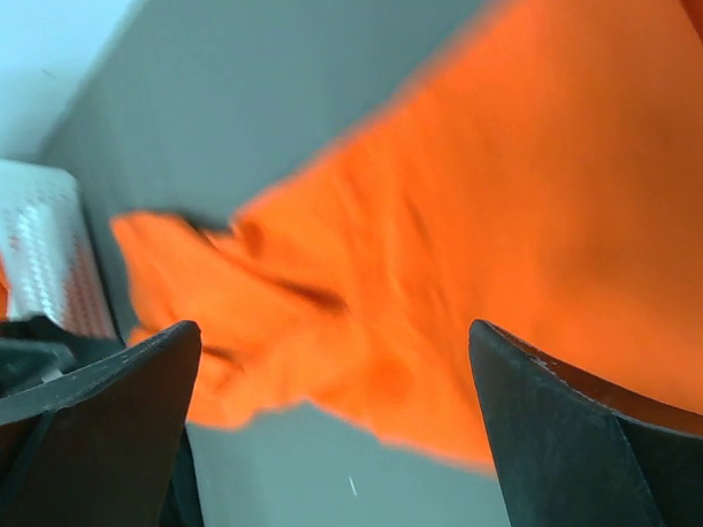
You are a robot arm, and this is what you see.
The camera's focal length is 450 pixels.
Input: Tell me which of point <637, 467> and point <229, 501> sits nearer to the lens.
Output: Point <637, 467>.
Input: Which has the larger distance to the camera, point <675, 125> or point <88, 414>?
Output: Point <675, 125>.
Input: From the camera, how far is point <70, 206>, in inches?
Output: 22.4 inches.
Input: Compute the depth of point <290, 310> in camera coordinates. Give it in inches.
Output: 11.7 inches.
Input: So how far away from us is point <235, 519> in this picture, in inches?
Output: 18.9 inches.
